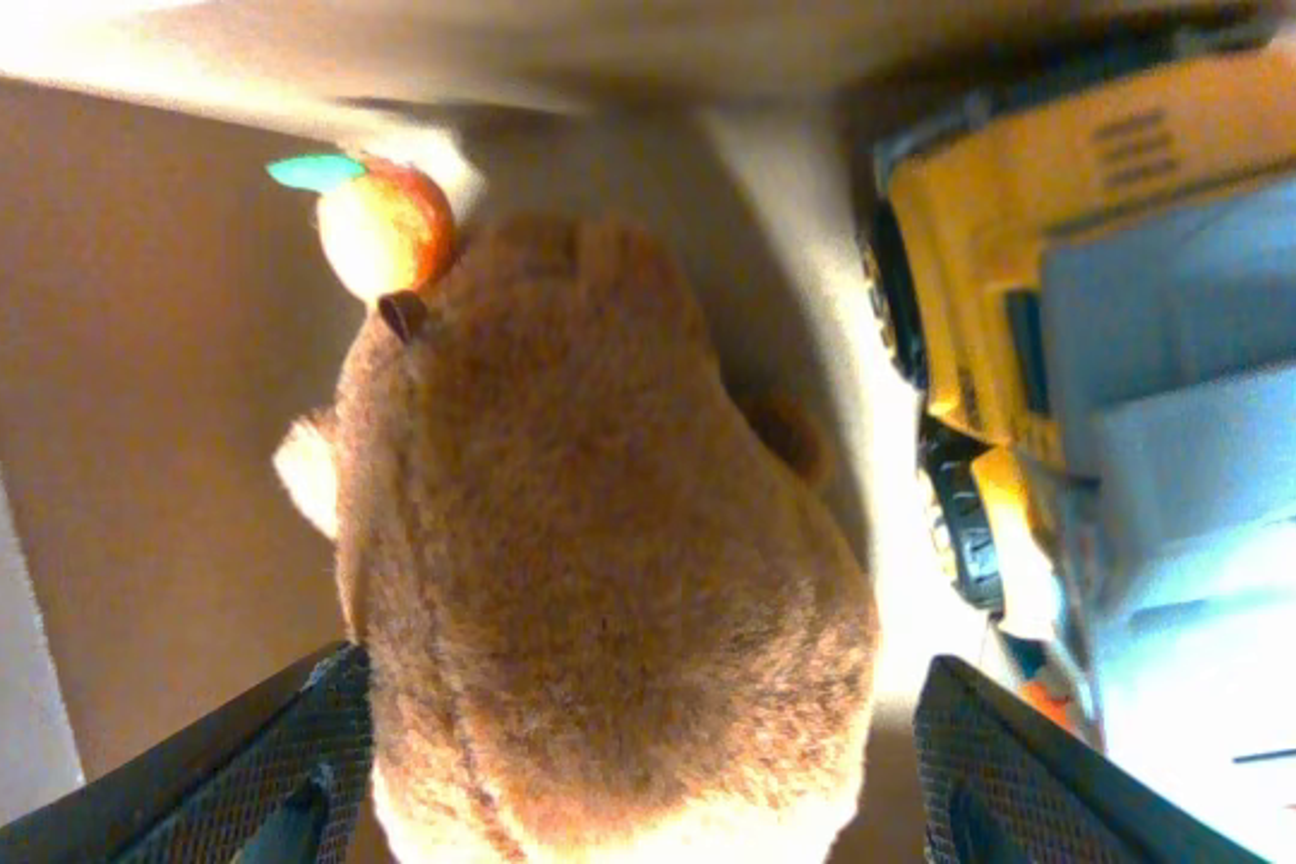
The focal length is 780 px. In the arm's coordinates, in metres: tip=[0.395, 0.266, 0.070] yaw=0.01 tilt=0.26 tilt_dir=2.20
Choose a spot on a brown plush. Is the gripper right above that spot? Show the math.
Brown plush: at (608, 591)
Going straight down, the gripper lands at: (634, 714)
Gap right in the picture ~ -0.003 m
Gap up in the picture ~ 0.016 m
Picture right, in the arm's axes = (cos(yaw), sin(yaw)) = (cos(0.01), sin(0.01)) = (1.000, 0.010)
Picture up, in the arm's axes = (-sin(yaw), cos(yaw)) = (-0.010, 1.000)
Move = gap right * picture right + gap up * picture up = -0.003 * (1.000, 0.010) + 0.016 * (-0.010, 1.000) = (-0.003, 0.016) m
New position = tip + move = (0.395, 0.266) + (-0.003, 0.016) = (0.392, 0.282) m
Length of the move = sqrt((-0.003)**2 + 0.016**2) = 0.016 m
Lined up (within 0.02 m)? 0.016 < 0.02, so yes
